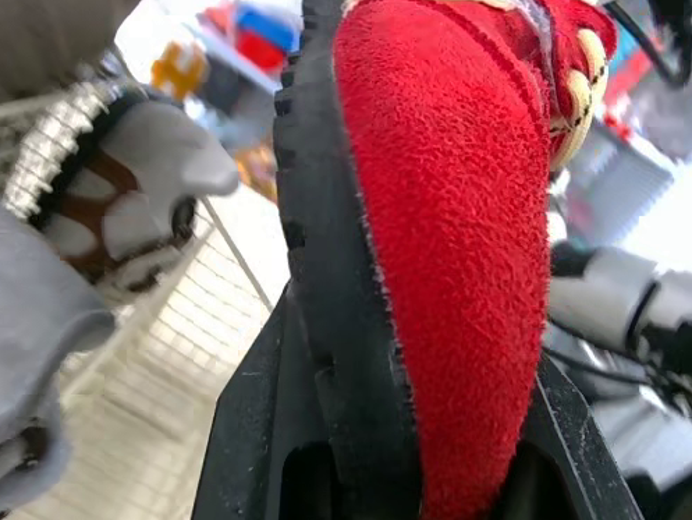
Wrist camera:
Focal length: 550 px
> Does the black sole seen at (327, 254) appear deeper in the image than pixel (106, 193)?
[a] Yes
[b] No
[b] No
